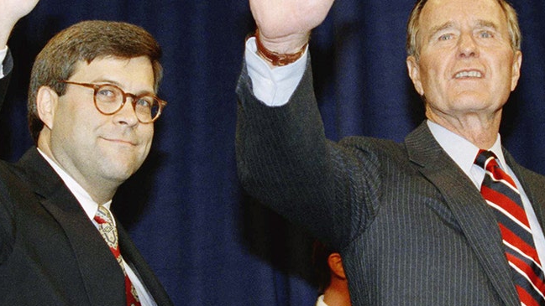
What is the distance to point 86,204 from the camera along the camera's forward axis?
90.3 inches

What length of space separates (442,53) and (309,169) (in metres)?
0.71

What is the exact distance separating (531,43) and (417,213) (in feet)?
5.81

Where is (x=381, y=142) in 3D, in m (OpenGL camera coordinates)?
(0.24, 0.02, -2.04)

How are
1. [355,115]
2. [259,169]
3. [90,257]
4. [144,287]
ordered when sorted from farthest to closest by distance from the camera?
1. [355,115]
2. [144,287]
3. [90,257]
4. [259,169]

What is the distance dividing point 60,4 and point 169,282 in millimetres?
1170

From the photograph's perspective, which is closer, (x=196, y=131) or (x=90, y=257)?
(x=90, y=257)

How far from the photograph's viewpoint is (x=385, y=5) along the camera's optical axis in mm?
3373

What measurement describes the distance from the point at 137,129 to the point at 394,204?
33.2 inches

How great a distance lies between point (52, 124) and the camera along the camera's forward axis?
95.1 inches

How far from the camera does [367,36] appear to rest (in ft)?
11.1

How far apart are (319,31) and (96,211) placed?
1420 millimetres

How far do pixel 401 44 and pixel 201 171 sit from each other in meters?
0.87

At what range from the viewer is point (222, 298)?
11.1 feet

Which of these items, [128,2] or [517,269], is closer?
[517,269]

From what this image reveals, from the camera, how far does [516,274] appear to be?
5.98 feet

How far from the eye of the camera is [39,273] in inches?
72.9

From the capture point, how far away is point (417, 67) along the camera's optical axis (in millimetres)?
2286

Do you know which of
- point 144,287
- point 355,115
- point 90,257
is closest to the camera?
point 90,257

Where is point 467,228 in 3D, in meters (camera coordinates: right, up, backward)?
(0.38, -0.15, -1.80)

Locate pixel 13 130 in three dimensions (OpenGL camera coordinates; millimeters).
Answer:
(-970, 85, -3581)

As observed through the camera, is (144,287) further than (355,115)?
No

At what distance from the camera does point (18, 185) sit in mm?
2016
